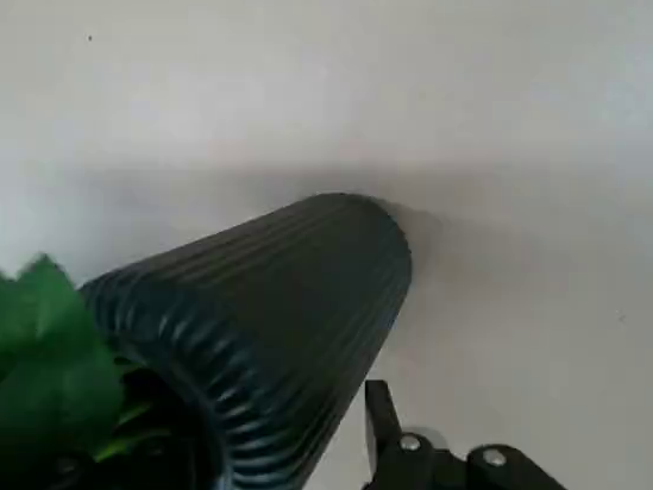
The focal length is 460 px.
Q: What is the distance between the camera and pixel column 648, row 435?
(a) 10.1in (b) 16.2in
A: (a) 10.1in
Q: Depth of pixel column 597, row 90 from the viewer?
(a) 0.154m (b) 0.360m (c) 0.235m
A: (c) 0.235m
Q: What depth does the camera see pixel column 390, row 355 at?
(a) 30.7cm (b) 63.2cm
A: (a) 30.7cm
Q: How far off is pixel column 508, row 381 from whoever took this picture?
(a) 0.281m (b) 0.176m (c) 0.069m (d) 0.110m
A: (a) 0.281m
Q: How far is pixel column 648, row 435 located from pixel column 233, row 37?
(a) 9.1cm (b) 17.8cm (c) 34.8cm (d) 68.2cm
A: (c) 34.8cm
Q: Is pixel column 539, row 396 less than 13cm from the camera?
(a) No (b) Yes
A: (a) No
